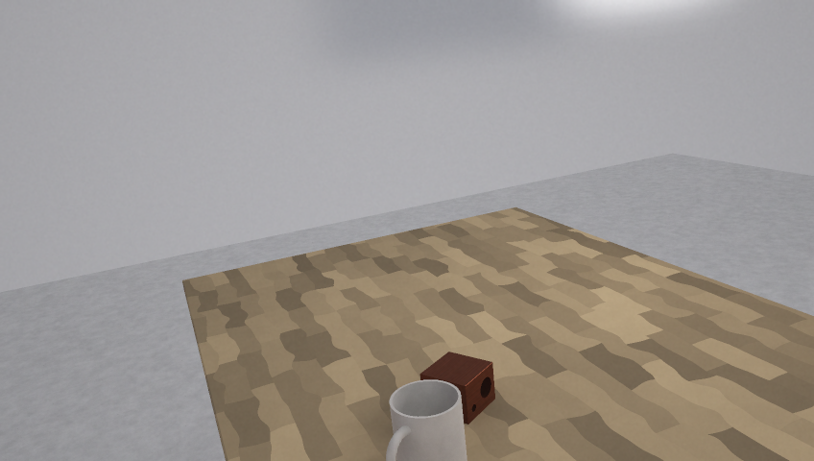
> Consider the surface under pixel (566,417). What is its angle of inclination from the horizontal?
0 deg.
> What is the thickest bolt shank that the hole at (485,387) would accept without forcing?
26 millimeters.
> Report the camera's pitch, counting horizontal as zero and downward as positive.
16 deg.
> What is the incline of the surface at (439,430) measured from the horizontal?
90 deg.
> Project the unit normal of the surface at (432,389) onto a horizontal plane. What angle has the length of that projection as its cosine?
0 deg.
